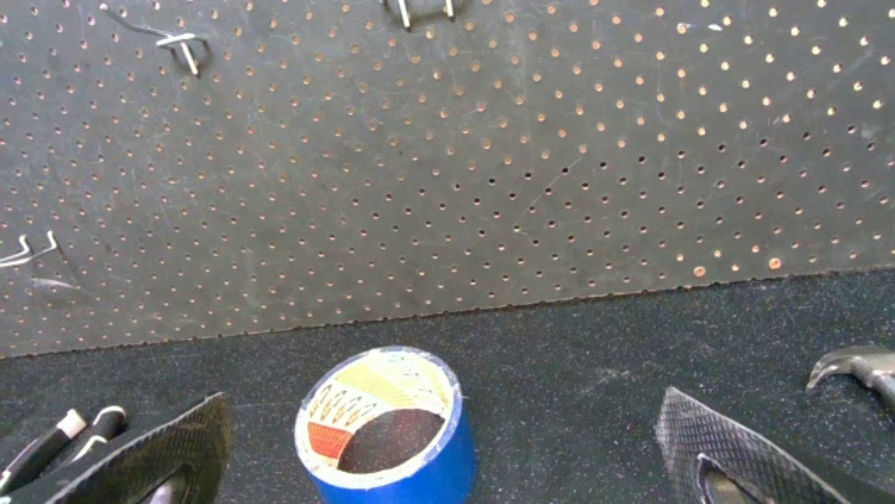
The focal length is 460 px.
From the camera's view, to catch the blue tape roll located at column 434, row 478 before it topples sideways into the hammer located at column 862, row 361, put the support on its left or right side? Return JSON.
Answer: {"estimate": "right"}
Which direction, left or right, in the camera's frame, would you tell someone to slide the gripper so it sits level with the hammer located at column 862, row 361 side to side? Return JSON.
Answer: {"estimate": "right"}
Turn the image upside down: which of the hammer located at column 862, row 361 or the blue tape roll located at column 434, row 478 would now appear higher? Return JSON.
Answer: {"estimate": "the blue tape roll"}
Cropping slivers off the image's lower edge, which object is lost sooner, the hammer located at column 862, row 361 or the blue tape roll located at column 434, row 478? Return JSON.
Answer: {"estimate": "the blue tape roll"}
